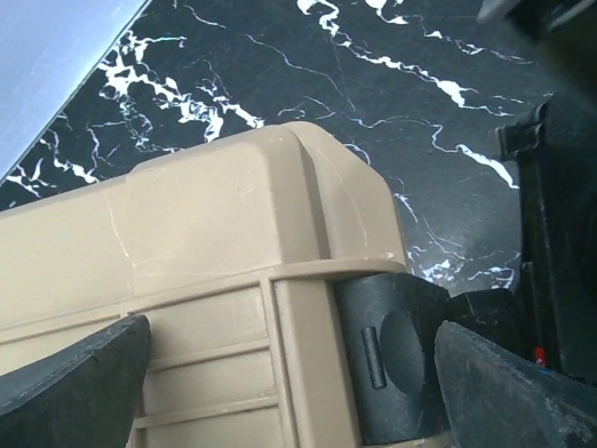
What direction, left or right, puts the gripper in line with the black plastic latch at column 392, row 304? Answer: Right.
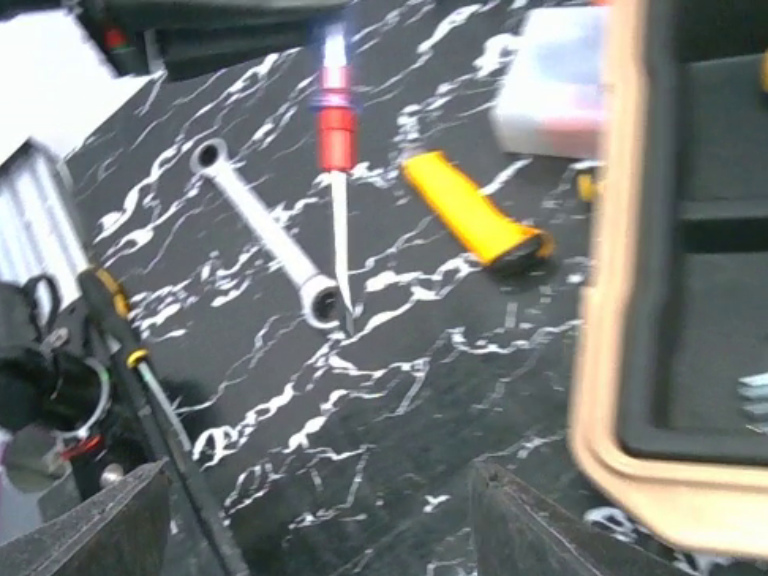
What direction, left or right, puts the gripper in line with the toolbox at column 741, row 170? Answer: Right.
